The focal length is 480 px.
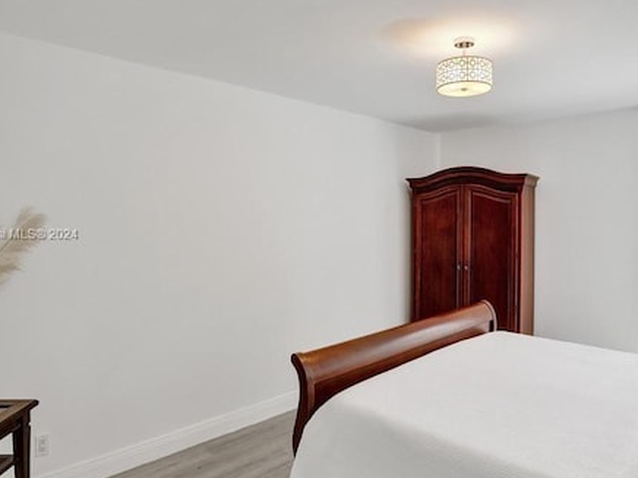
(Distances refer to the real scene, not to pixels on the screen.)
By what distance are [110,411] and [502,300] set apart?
9.89 ft

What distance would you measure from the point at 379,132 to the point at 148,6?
2.59m

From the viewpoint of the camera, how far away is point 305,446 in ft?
6.52

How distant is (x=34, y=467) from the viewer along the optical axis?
2.54 m

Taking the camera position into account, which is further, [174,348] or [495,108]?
[495,108]

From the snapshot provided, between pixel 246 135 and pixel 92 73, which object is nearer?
pixel 92 73

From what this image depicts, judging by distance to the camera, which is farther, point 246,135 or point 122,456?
point 246,135

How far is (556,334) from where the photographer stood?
4072 mm

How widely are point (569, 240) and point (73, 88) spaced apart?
3836mm

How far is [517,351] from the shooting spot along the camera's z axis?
2682 mm

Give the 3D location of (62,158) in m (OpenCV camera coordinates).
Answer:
(-1.34, -0.43, 2.62)

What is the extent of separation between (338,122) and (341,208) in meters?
0.73

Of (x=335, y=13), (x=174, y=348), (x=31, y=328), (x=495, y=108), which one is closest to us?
(x=335, y=13)

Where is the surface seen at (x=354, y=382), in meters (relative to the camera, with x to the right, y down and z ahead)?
(0.17, 0.67, 2.24)

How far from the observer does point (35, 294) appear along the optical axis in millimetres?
2551

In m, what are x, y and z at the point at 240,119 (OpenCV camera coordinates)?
(-0.53, -0.83, 3.34)

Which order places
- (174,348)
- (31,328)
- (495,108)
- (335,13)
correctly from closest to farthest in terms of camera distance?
1. (335,13)
2. (31,328)
3. (174,348)
4. (495,108)

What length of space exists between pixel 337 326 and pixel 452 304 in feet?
3.60

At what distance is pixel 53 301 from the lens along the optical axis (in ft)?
8.55

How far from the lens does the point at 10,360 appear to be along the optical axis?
2.48 metres

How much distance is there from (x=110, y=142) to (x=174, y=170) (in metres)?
0.40

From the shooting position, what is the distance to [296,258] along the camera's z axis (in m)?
3.72

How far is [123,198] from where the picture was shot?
2847 mm
